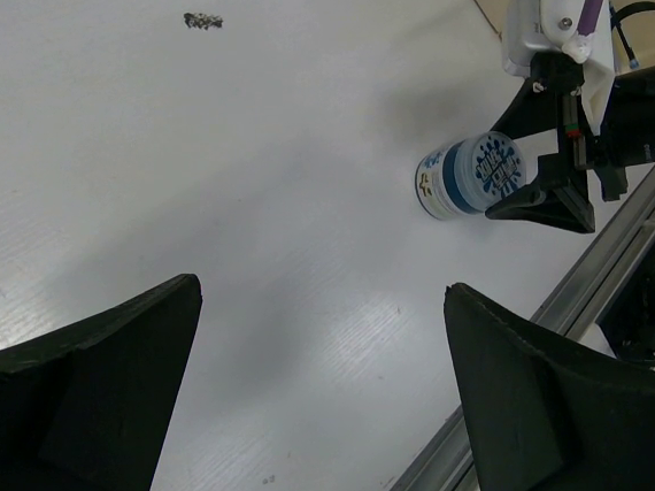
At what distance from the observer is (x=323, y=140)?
368 millimetres

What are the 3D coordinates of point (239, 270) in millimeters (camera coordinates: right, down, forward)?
(-63, 18, 326)

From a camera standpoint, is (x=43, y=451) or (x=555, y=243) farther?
(x=555, y=243)

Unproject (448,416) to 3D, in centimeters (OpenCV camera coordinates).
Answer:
(10.7, 15.1, 39.7)

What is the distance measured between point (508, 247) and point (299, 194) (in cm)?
23.1

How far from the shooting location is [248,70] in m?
0.345

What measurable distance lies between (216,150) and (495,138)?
0.723 feet

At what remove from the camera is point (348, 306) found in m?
0.363

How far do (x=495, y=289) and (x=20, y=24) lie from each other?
42.9cm

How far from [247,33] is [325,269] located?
19.3cm

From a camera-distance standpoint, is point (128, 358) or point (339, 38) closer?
point (128, 358)

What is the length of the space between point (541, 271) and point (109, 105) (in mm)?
427

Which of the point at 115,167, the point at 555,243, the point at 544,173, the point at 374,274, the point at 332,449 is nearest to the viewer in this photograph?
the point at 544,173

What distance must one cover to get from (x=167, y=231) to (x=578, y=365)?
10.87 inches

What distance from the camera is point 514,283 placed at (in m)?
0.451

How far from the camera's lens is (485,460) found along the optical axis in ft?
0.350

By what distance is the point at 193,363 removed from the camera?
305 mm

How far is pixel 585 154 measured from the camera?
0.248 meters

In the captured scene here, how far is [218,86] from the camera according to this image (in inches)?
13.08

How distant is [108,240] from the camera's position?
0.290 metres

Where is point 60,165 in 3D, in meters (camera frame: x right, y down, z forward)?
(-0.166, -0.050, 0.282)

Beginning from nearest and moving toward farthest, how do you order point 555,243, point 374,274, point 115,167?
1. point 115,167
2. point 374,274
3. point 555,243

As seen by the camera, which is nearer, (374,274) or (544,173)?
(544,173)
